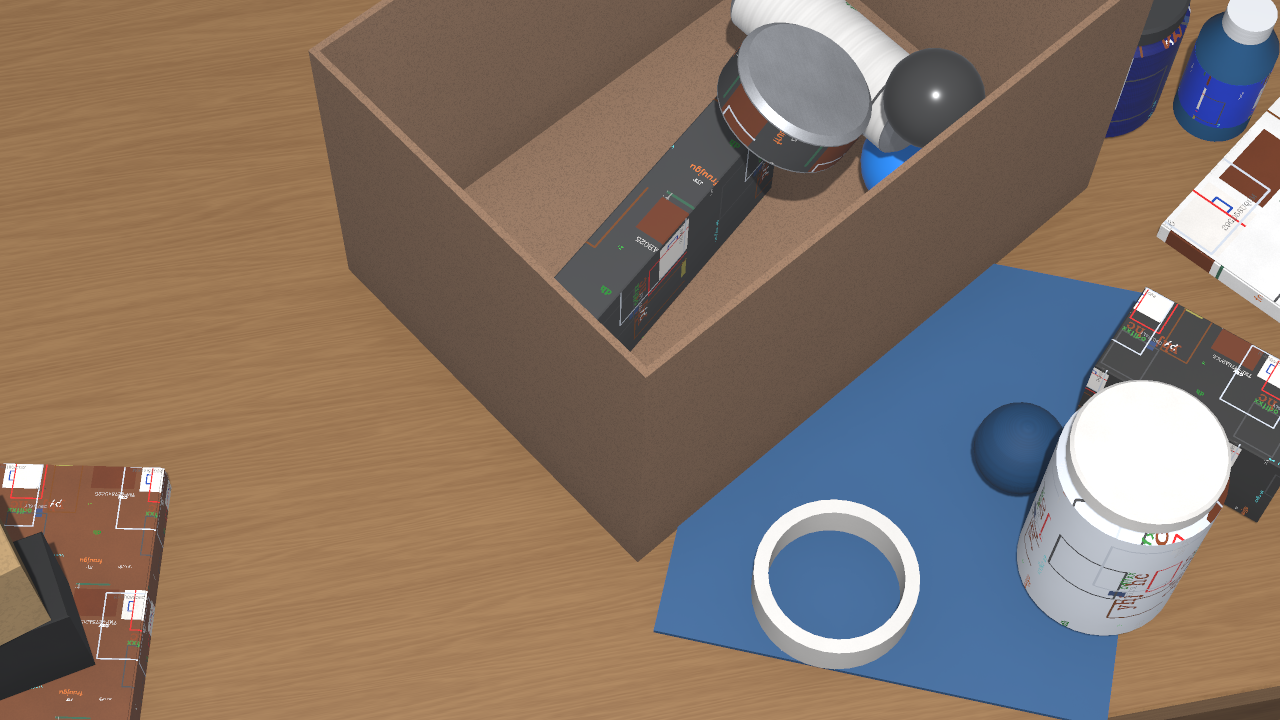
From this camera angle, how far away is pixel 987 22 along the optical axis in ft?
4.449

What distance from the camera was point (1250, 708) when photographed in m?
2.218

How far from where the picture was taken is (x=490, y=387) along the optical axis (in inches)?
50.20

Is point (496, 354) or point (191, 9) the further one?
point (191, 9)

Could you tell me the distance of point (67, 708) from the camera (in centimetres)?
118.8

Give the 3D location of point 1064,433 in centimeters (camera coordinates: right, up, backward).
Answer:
(22.1, -3.8, -115.8)

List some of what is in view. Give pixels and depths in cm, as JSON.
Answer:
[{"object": "box", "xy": [667, 228], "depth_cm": 126.6}]

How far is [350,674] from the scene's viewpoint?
4.024 ft

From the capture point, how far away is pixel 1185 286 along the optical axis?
1.357m

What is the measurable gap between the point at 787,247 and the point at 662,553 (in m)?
0.217

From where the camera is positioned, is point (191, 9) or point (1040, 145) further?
point (191, 9)

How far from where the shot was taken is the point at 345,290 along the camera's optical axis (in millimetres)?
1345

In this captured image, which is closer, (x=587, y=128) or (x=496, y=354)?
(x=496, y=354)

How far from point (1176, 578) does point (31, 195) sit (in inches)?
28.36

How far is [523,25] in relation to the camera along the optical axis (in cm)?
129.1

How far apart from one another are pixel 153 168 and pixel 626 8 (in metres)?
0.310

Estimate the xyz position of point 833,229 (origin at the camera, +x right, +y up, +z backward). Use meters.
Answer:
(0.097, 0.065, -1.113)

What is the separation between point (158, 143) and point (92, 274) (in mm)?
100
